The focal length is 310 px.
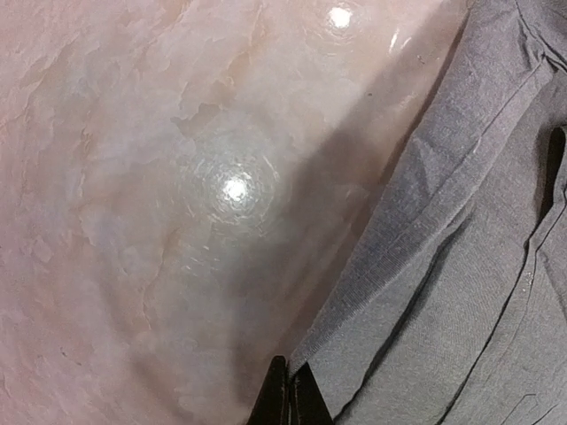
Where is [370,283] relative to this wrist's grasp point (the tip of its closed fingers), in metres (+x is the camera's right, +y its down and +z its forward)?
(0.041, -0.016, 0.054)

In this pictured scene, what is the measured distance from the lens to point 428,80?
14.4 centimetres

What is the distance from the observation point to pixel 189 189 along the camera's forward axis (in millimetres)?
148

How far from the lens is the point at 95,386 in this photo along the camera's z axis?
160mm

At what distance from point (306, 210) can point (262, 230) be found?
0.077 ft

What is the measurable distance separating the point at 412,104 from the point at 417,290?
96mm

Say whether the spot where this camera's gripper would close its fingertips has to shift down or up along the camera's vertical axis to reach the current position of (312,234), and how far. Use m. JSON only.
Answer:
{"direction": "up", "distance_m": 0.041}

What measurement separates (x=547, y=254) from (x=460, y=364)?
0.286ft

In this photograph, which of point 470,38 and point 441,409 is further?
point 441,409

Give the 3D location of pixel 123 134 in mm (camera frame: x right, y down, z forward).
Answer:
(-84, -41, 145)

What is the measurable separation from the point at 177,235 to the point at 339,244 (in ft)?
0.264

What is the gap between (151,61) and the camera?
142 mm

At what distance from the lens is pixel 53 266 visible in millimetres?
152

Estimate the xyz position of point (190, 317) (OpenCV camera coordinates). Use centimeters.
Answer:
(-4.9, 5.5, 15.4)

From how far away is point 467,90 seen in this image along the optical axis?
138 mm

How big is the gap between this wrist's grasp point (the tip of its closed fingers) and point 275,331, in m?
0.062

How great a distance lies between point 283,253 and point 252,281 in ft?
0.068

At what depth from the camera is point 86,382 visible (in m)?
0.159

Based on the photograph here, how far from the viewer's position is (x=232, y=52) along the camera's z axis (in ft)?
0.466

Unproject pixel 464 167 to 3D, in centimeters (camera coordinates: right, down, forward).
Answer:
(9.2, -2.3, 14.1)

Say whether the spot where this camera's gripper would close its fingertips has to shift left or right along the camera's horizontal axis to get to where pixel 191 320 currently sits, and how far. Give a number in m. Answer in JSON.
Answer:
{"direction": "left", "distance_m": 0.050}

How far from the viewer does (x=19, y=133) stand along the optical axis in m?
0.144
